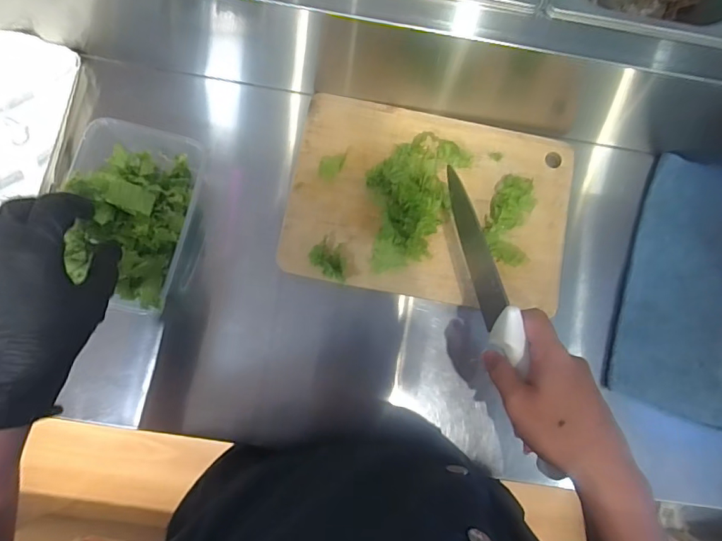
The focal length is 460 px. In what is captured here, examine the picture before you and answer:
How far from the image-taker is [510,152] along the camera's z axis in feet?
1.66

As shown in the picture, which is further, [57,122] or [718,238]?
[718,238]

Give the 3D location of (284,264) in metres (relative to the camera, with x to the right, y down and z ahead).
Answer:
(-0.080, -0.006, 0.481)

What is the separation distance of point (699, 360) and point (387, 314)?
57.1cm

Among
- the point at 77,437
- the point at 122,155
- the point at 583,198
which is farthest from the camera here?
the point at 77,437

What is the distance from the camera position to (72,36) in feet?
1.60

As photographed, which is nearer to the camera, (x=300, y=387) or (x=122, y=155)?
(x=122, y=155)

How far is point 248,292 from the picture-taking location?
979mm

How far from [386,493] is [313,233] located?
261 mm

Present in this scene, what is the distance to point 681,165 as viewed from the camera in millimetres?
523

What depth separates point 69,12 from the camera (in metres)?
0.49

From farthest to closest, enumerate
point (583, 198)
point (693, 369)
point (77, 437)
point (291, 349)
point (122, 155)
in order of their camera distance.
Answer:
point (77, 437) → point (291, 349) → point (583, 198) → point (693, 369) → point (122, 155)

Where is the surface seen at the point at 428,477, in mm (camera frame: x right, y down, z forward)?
(53, 162, 359)

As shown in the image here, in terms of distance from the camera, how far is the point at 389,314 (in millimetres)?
981

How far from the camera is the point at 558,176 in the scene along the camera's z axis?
20.10 inches

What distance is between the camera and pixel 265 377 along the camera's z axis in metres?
1.00

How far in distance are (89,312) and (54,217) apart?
0.228 ft

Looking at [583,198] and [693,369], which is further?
[583,198]

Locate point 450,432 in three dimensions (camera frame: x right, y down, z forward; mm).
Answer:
(95, 173, 490)

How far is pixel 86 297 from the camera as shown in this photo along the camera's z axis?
327 mm

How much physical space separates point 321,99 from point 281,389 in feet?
2.25

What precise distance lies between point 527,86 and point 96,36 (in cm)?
48.3

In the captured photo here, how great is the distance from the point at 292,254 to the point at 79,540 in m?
1.07
